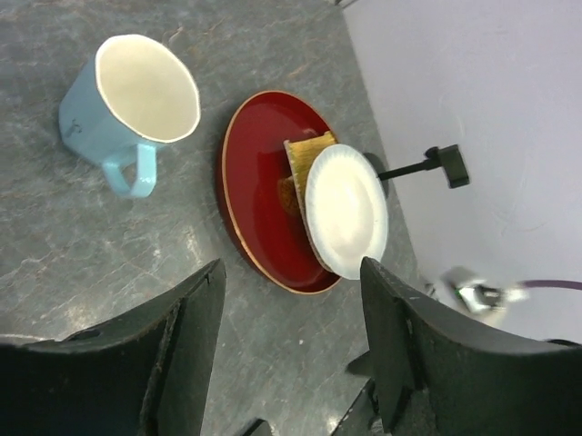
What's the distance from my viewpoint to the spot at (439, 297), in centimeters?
89.2 cm.
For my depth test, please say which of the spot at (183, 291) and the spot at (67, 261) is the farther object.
The spot at (67, 261).
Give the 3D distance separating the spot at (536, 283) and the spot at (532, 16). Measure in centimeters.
53.1 cm.
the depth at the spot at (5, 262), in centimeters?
26.9 cm.
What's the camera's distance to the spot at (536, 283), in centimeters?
75.9 cm.
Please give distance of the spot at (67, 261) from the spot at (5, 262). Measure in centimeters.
4.2 cm.
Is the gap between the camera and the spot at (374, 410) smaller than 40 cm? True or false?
False.
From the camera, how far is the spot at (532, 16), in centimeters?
64.9 cm.
